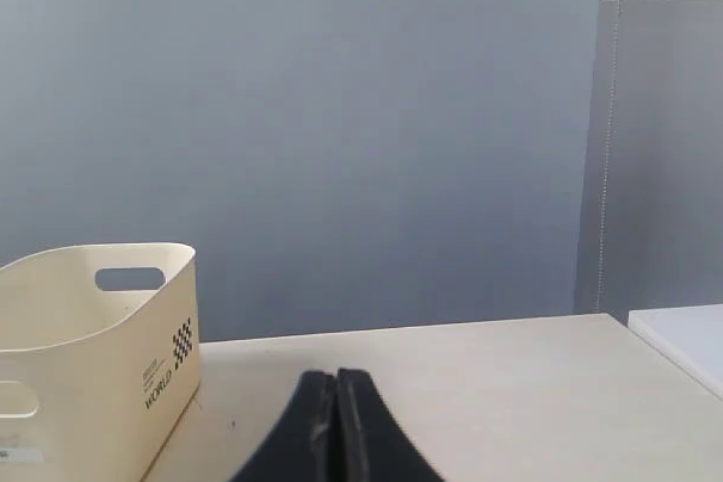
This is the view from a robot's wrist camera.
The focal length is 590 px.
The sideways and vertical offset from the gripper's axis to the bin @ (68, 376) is 0.175 m left and 0.138 m down.
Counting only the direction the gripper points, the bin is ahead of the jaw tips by 0.238 m.
